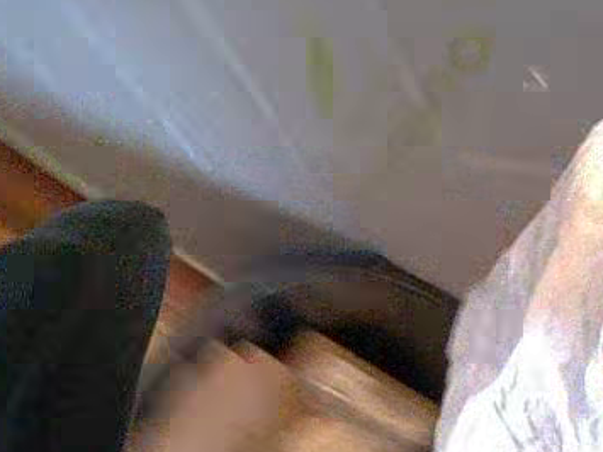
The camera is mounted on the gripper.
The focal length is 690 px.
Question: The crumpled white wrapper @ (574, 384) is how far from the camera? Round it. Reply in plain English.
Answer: The photo places the crumpled white wrapper @ (574, 384) at a depth of 4 inches.

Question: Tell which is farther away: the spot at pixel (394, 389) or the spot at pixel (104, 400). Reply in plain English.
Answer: When the spot at pixel (394, 389) and the spot at pixel (104, 400) are compared by camera distance, the farther is the spot at pixel (394, 389).

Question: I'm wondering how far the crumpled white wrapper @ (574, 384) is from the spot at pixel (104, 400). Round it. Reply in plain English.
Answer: The distance separating the spot at pixel (104, 400) and the crumpled white wrapper @ (574, 384) is roughly 3 inches.

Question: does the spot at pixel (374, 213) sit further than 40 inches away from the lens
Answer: Nope.

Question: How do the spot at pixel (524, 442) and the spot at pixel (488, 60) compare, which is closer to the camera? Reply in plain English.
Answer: The nearer to the camera, of the spot at pixel (524, 442) and the spot at pixel (488, 60), is the spot at pixel (524, 442).

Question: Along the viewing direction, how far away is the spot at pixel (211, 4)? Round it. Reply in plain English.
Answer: The estimated depth of the spot at pixel (211, 4) from the camera is 12 inches.

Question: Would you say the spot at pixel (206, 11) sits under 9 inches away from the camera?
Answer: Nope.

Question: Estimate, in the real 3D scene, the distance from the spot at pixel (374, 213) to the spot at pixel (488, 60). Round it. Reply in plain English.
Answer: The distance from the spot at pixel (374, 213) to the spot at pixel (488, 60) is 7 inches.

